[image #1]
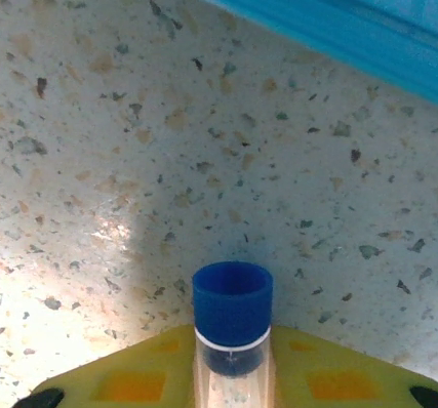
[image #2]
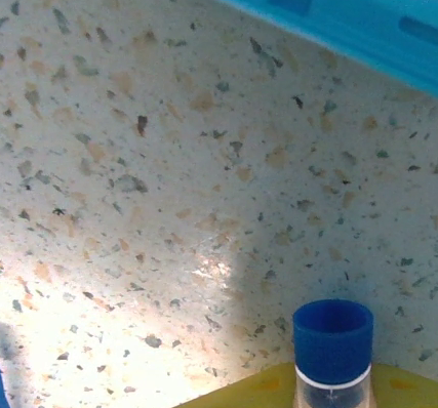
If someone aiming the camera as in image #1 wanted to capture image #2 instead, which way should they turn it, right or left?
left

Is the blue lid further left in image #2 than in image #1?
no

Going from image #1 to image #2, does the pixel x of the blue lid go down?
no

